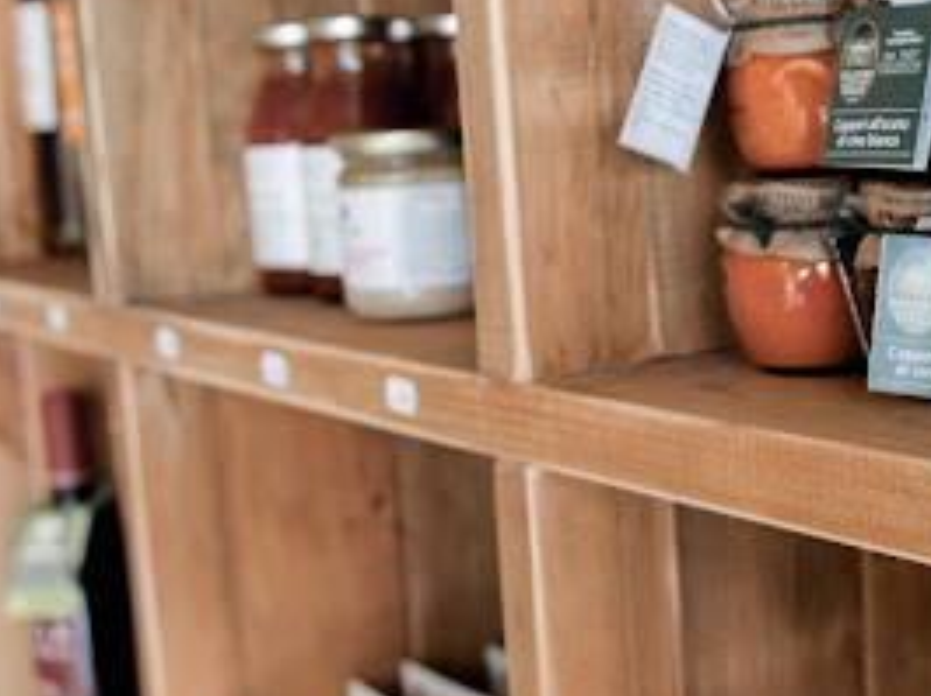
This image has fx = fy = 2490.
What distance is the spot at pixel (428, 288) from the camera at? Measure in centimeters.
Roughly 111 cm.
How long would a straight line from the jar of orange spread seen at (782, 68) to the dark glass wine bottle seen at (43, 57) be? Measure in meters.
They're about 0.82 m apart.
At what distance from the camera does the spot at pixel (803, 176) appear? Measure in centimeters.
That's 93 cm.
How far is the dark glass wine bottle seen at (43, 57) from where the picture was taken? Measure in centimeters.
Roughly 160 cm from the viewpoint.
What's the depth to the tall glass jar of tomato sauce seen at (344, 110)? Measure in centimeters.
123 cm or so.
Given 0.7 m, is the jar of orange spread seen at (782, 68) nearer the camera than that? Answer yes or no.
No
